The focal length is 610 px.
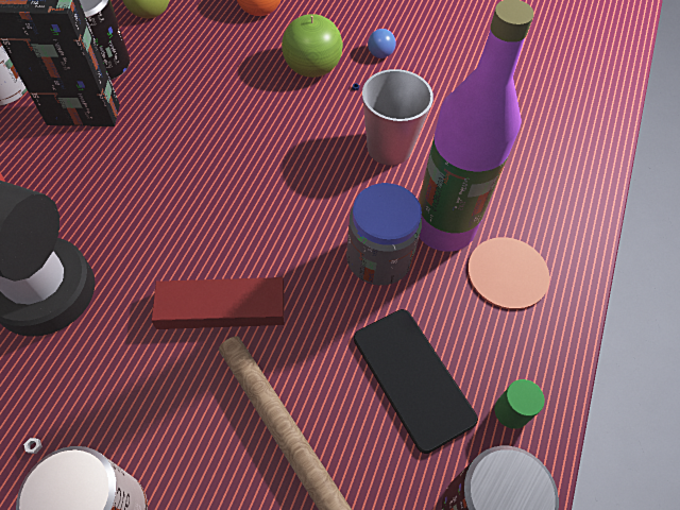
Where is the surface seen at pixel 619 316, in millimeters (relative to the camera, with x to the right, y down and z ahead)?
(768, 168, 1660)

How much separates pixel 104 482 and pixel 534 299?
470mm

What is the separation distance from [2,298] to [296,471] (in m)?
0.351

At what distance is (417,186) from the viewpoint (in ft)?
2.489

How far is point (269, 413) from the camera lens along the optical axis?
58.3cm

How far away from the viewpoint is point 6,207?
51.1cm

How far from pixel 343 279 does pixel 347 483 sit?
8.66 inches

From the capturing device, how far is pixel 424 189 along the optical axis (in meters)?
0.659

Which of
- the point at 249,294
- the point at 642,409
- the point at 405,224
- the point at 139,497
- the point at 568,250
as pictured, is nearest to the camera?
the point at 139,497

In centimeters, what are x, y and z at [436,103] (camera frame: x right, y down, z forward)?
(13.2, -20.8, 83.2)

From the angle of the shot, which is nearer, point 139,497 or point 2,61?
point 139,497

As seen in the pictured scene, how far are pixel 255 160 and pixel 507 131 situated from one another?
1.122 feet

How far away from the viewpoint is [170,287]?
0.649 metres

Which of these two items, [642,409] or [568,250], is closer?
[568,250]

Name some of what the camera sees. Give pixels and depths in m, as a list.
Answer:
- ball (381,43): 0.842 m
- cylinder (519,404): 0.572 m
- coaster (508,273): 0.694 m
- cup (396,103): 0.764 m

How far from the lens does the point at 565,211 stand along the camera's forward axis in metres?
0.746

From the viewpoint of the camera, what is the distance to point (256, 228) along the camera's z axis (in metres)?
0.719

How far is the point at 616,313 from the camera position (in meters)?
1.663
